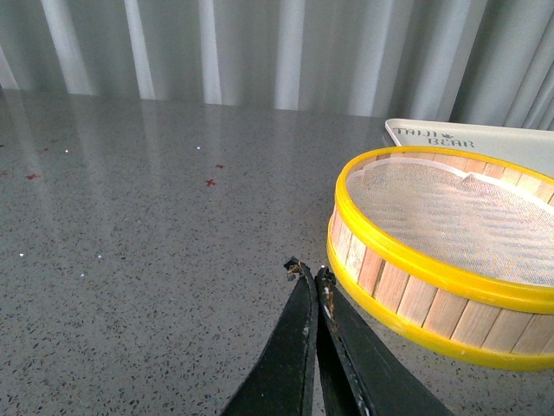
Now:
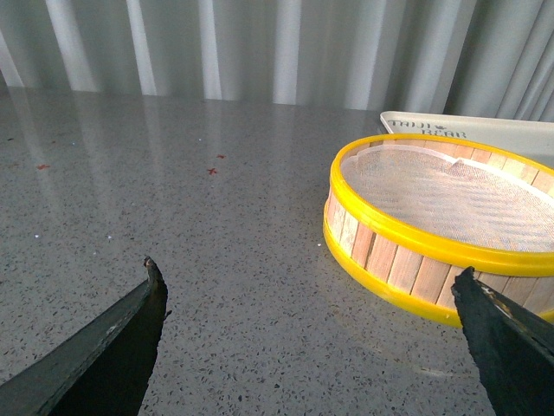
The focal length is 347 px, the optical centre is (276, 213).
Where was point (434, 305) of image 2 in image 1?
[449, 340]
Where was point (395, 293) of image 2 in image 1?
[405, 325]
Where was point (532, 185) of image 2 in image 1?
[549, 203]
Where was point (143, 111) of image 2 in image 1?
[140, 116]
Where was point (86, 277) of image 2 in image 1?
[72, 303]
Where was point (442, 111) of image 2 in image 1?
[449, 117]
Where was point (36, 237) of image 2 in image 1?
[21, 255]
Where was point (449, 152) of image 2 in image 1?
[460, 166]
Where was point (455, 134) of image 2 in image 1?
[463, 144]
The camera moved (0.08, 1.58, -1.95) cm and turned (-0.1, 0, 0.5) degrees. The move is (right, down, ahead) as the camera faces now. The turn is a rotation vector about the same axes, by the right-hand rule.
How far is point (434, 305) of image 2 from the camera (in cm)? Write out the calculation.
In image 1: (449, 340)
Lens distortion: small
Corrected for the turn = (449, 340) rotated by (0.1, 0, -0.5) degrees = (450, 338)
Parallax in y = 338 − 305 = 33 px
Pixels from centre = 338 − 213 = 125 px
Depth = (focal length × move down − pixels from centre × move ahead) / parallax = (347 × 1.58 − 125 × (-1.95)) / 33 = (548.26 − (-243.75)) / 33 = 792.01 / 33 = 24.0 cm
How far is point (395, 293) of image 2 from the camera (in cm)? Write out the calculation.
In image 1: (405, 325)
Lens distortion: small
Corrected for the turn = (405, 325) rotated by (0.1, 0, -0.5) degrees = (406, 323)
Parallax in y = 323 − 293 = 30 px
Pixels from centre = 323 − 213 = 110 px
Depth = (focal length × move down − pixels from centre × move ahead) / parallax = (347 × 1.58 − 110 × (-1.95)) / 30 = (548.26 − (-214.5)) / 30 = 762.76 / 30 = 25.4 cm
